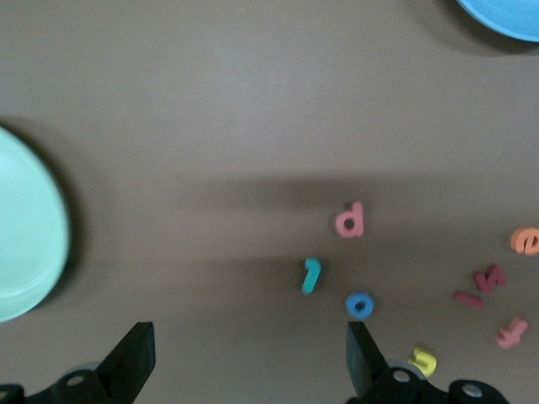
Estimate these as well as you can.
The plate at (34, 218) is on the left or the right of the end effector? It's left for the plate at (34, 218).
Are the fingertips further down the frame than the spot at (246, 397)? No.
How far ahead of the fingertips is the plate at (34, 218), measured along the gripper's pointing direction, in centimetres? 14.5 cm along the approach axis.
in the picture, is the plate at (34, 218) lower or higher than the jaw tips The plate at (34, 218) is higher in the picture.
